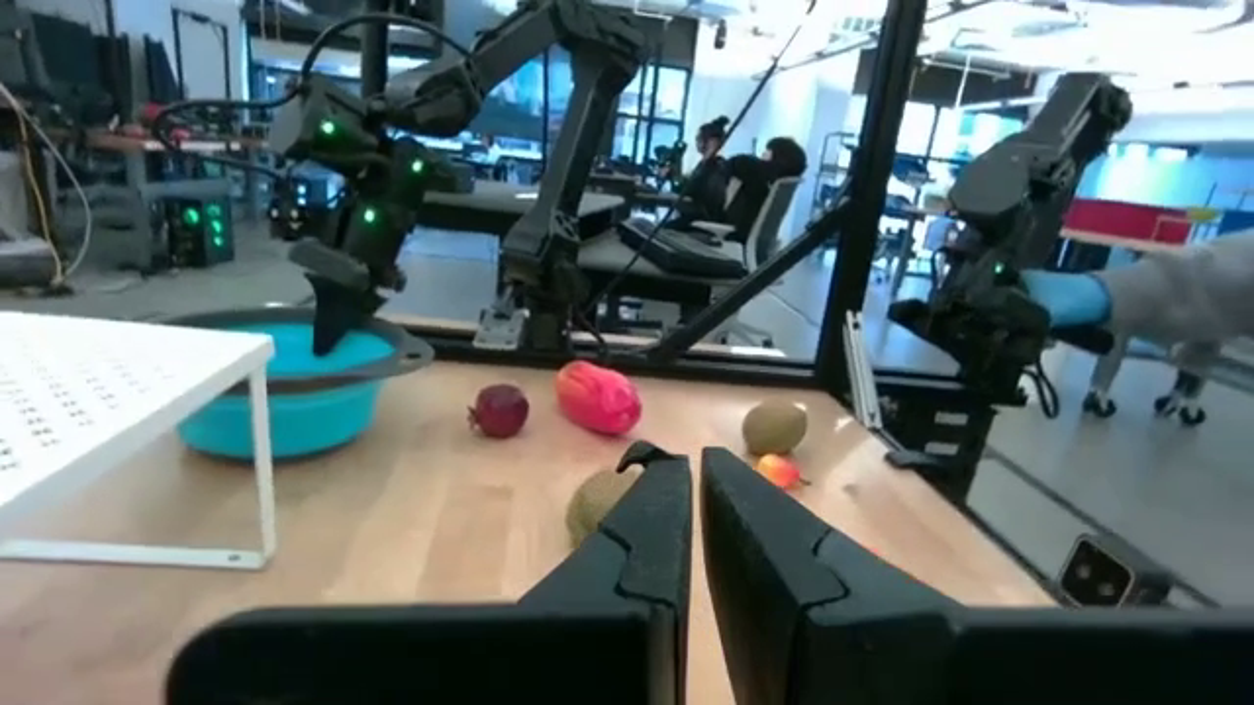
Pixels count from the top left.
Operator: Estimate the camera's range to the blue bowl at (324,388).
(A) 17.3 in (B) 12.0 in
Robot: (A) 17.3 in
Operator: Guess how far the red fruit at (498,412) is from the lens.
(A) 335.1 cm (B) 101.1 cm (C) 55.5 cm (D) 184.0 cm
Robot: (C) 55.5 cm
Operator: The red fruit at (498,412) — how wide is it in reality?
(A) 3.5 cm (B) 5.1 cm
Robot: (B) 5.1 cm
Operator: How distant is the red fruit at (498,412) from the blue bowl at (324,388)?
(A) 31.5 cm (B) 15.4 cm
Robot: (B) 15.4 cm
